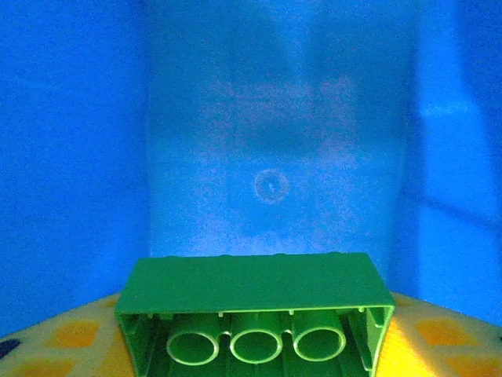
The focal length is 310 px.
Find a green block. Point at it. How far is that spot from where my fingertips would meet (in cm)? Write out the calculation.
Where the fingertips would meet: pixel (256, 305), depth: about 9.3 cm
Green block: pixel (236, 318), depth: about 8.0 cm
Ahead = object depth - fingertip depth = 8.0 - 9.3 = -1.3 cm
Right of the fingertips: about -0.5 cm
Down from the fingertips: about -0.1 cm
Distance = sqrt(ahead^2 + right^2 + down^2) = sqrt((-1.3)^2 + (-0.5)^2 + (-0.1)^2) = 1.4 cm
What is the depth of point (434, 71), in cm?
13.2
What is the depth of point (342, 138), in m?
0.147
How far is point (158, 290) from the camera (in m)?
0.075
